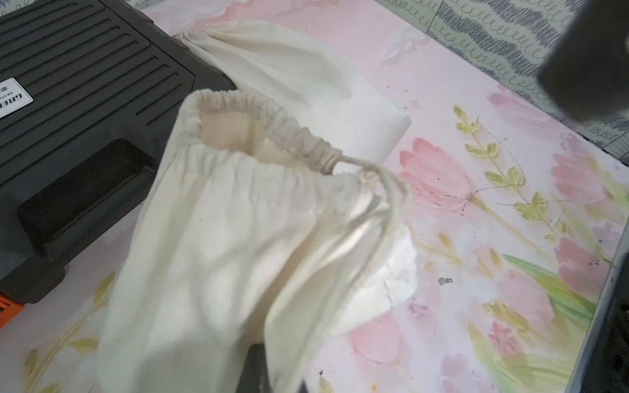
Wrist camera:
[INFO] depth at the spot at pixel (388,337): 33.6 cm
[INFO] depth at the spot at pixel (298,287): 8.9 cm
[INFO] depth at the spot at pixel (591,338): 38.9 cm
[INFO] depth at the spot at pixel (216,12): 51.1 cm
